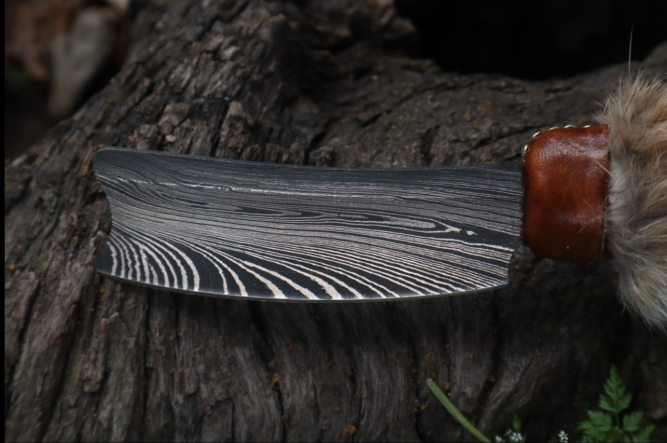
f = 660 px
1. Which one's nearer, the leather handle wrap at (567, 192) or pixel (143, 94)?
the leather handle wrap at (567, 192)
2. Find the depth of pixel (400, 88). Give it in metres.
0.277 m
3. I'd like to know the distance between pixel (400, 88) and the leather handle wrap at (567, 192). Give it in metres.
0.103 m
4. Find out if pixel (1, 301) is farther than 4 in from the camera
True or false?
true
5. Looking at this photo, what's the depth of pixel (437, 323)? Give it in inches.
8.9 in
